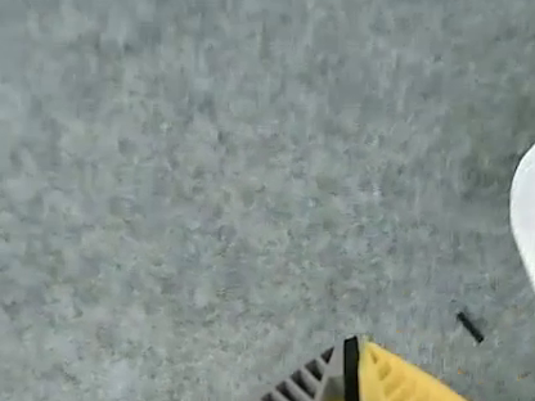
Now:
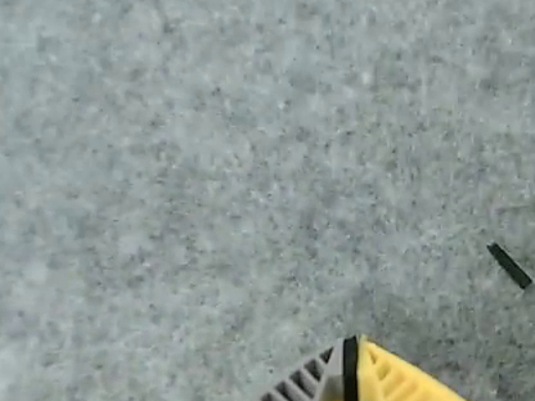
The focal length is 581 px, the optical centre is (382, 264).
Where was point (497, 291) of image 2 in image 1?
[460, 340]
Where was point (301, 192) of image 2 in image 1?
[326, 267]
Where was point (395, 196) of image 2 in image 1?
[392, 273]
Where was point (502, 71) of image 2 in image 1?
[478, 187]
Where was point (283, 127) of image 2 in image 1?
[313, 219]
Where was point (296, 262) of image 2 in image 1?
[321, 315]
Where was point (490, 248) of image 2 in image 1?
[457, 315]
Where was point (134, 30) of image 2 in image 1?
[198, 137]
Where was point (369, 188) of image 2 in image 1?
[375, 267]
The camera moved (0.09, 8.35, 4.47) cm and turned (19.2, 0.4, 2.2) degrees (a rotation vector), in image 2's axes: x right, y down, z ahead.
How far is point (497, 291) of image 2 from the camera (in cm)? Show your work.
In image 1: (460, 340)
Lens distortion: small
Corrected for the turn = (460, 340) rotated by (-19.2, -0.4, -2.2) degrees = (471, 552)
Shift in y = 552 − 291 = 261 px
Pixels from centre = 552 − 264 = 288 px
Depth = (focal length × move down − pixels from centre × move ahead) / shift = (581 × 8.35 − 288 × 4.47) / 261 = (4851.35 − 1287.36) / 261 = 3563.99 / 261 = 13.7 cm
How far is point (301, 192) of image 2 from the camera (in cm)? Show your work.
In image 1: (326, 267)
Lens distortion: small
Corrected for the turn = (326, 267) rotated by (-19.2, -0.4, -2.2) degrees = (322, 472)
Shift in y = 472 − 192 = 280 px
Pixels from centre = 472 − 264 = 208 px
Depth = (focal length × move down − pixels from centre × move ahead) / shift = (581 × 8.35 − 208 × 4.47) / 280 = (4851.35 − 929.76) / 280 = 3921.59 / 280 = 14.0 cm
